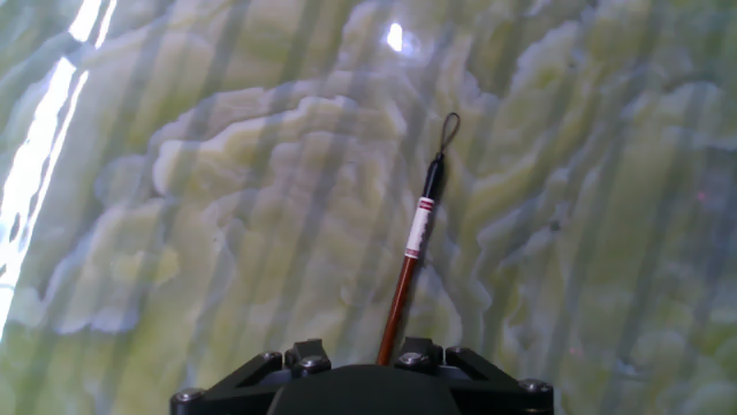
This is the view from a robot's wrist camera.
<question>Range to the brush at (404,278)? Tell me briefly.</question>
<answer>It's roughly 11.7 in from the lens.</answer>
<question>distance camera the point at (621,226)
Tell me briefly.</question>
<answer>That's 12.2 in.</answer>
<question>Find the distance between the point at (17,135) and the camera. Tell me briefly.</question>
<answer>I'd estimate 11.8 in.</answer>
<question>Is the point at (594,87) less than 5.5 in out from the lens? True or false?</question>
<answer>false</answer>
<question>the camera and the point at (617,160) less than 7 in apart? True or false?</question>
<answer>false</answer>
